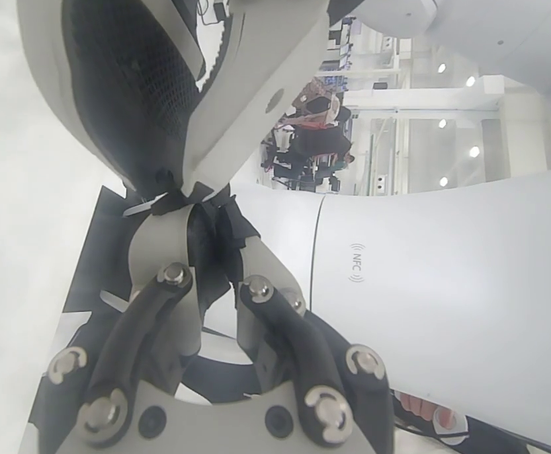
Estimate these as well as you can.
What's farther from the viewpoint: point [322, 353] or point [422, 306]? point [422, 306]
Compare the depth of point [16, 63] and point [353, 0]; which is closer to the camera? point [353, 0]
the depth at point [425, 82]? Roughly is fine. Write numbers in words. five hundred thirty-seven centimetres
